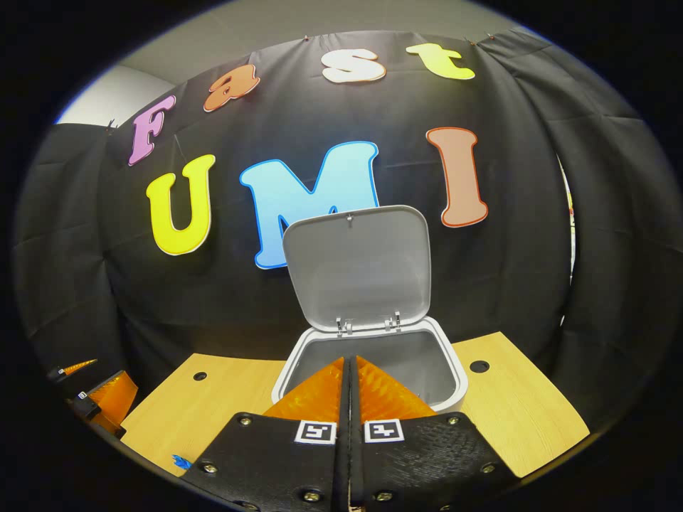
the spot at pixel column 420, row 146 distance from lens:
48.4 cm
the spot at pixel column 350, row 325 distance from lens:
32.8 cm
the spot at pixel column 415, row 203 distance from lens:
51.6 cm
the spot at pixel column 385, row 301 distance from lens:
31.1 cm
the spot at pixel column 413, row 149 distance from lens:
48.7 cm
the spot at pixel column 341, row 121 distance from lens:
48.6 cm
